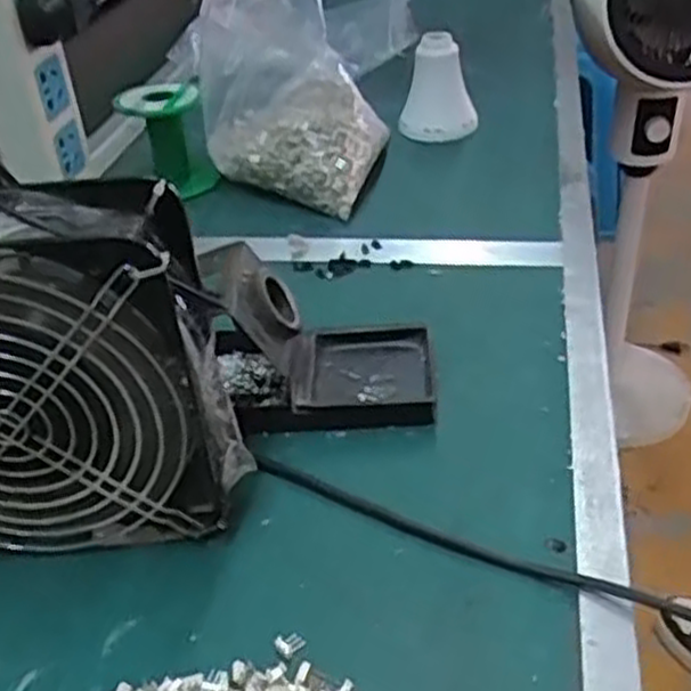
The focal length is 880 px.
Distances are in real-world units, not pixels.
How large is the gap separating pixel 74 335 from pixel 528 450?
0.22 metres

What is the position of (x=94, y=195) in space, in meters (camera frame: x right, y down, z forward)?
(-0.097, -0.058, 0.342)

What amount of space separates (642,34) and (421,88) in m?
0.60

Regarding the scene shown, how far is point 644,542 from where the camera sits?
4.554 ft

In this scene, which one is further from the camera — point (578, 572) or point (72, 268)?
point (578, 572)

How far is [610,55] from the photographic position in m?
1.13

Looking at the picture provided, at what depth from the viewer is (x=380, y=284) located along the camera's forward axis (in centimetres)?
54.4

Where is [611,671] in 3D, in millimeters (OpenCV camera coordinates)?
(95, 116, 312)

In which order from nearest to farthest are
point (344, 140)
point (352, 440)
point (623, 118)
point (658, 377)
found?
point (352, 440) → point (344, 140) → point (623, 118) → point (658, 377)

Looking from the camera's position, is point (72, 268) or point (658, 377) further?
point (658, 377)

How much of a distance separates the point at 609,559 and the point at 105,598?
20.7 cm

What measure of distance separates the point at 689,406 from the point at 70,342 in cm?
141.3

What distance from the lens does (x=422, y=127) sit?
727mm

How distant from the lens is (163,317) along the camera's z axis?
12.59 inches

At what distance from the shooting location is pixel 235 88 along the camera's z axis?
2.196 feet

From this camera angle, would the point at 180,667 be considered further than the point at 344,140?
No

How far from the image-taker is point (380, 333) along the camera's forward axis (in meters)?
0.48

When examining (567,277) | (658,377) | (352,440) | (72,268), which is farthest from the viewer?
(658,377)

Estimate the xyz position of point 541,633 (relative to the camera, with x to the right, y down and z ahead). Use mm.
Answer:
(74, 109, 331)

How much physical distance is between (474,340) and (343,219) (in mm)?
171

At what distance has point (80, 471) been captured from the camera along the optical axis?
1.155 ft

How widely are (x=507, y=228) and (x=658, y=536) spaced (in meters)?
0.94

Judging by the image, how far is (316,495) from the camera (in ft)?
1.31
